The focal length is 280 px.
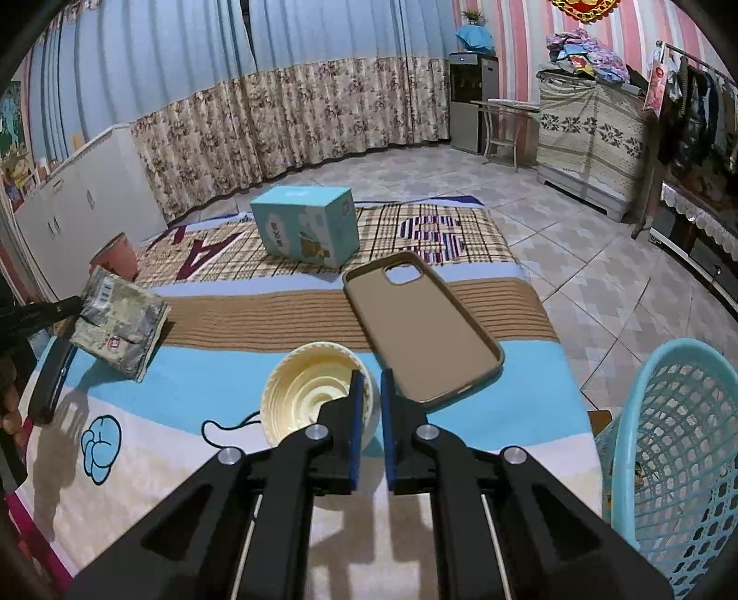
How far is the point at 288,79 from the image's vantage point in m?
1.642

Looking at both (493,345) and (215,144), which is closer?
(493,345)

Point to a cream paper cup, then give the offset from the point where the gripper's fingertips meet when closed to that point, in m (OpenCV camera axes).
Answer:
(314, 393), offset (-0.028, 0.007, 0.002)

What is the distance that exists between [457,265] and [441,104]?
9.347 feet

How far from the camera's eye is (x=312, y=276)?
0.905ft

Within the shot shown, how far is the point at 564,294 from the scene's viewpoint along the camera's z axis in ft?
2.850

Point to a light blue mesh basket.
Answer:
[678, 443]

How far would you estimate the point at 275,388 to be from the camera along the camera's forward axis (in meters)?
0.129

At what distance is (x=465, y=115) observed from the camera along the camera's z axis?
213.0cm

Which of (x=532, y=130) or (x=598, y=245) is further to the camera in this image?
(x=532, y=130)

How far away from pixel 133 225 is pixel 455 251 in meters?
1.854

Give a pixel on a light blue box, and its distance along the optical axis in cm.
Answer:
(307, 226), 26.1 cm

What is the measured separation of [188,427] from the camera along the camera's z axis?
0.529 feet

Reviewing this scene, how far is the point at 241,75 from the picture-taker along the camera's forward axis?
1419 millimetres

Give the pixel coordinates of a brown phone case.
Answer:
(425,323)

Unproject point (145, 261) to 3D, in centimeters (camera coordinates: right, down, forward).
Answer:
(-37.6, -7.0, 36.4)

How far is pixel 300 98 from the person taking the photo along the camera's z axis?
5.915 ft

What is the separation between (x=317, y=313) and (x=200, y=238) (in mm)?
287

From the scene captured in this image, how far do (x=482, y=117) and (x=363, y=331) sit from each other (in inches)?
105.05

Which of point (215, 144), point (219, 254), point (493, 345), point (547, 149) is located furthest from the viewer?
point (215, 144)

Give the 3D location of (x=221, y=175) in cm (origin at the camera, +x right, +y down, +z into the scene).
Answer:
(-118.6, -101.3, 187.5)
